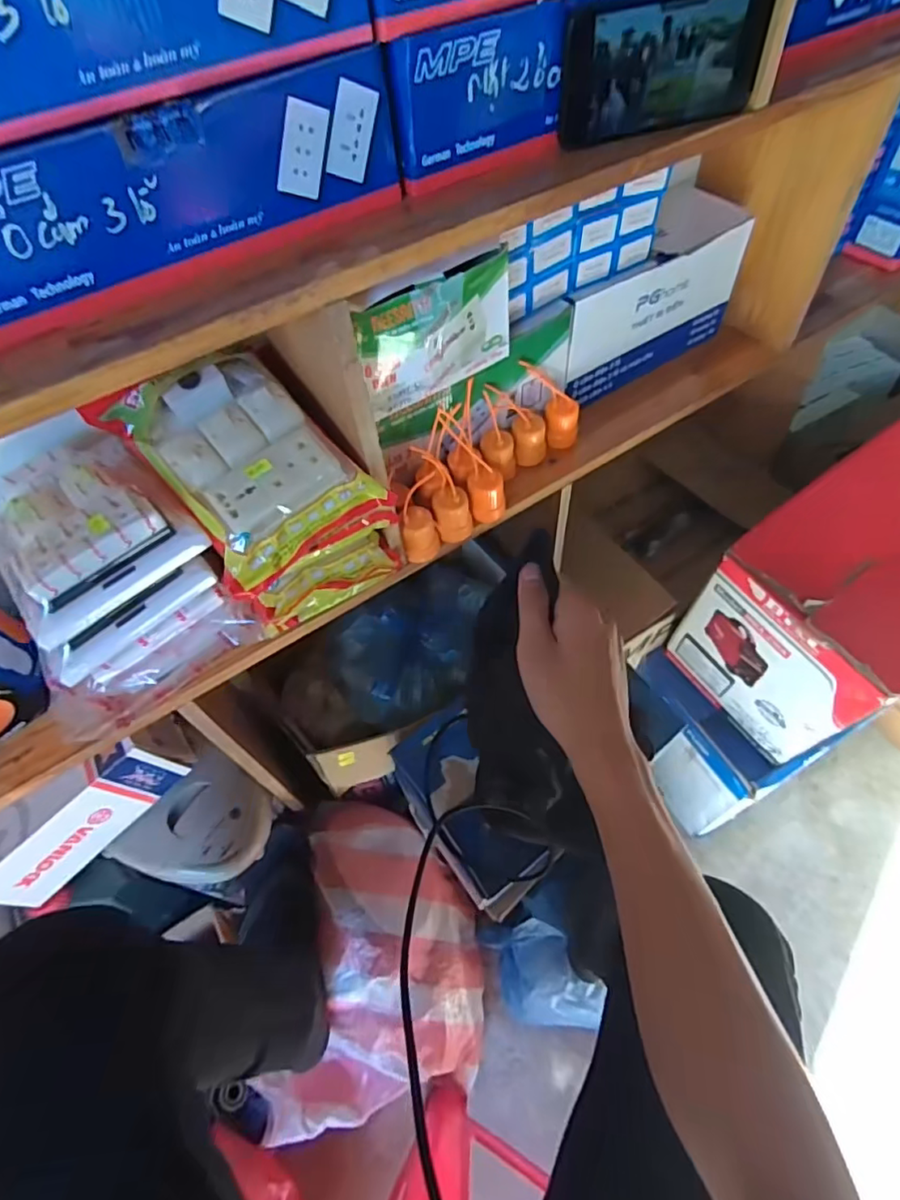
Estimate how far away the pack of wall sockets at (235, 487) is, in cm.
47.9
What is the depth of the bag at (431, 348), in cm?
51.9
